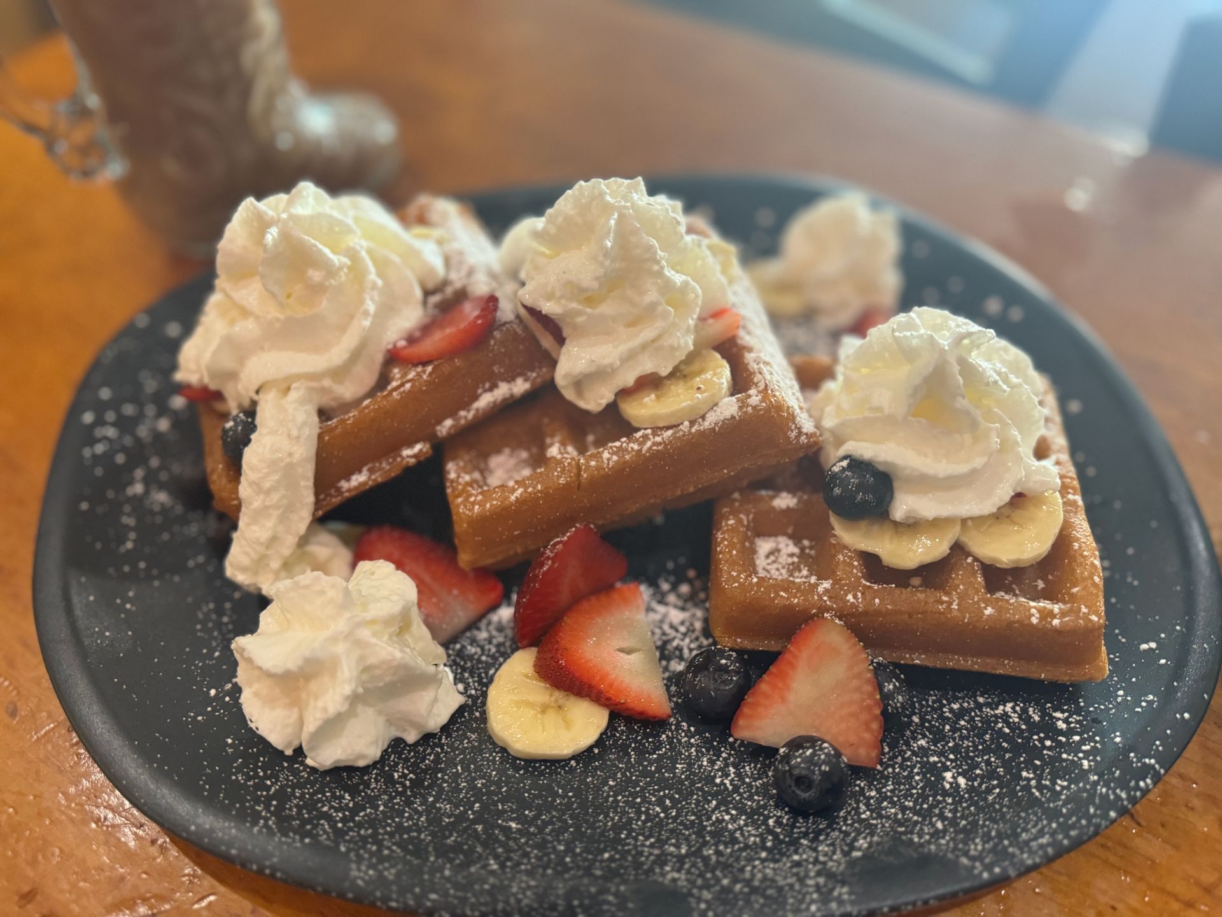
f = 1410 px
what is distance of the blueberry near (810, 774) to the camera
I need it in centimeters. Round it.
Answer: About 30 cm
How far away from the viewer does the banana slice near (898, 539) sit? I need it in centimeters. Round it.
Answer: About 33 cm
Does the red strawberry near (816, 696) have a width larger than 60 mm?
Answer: No
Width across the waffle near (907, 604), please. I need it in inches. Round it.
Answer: About 4 in
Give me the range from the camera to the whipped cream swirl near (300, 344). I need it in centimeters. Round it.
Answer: About 34 cm
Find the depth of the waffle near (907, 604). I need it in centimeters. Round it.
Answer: About 32 cm
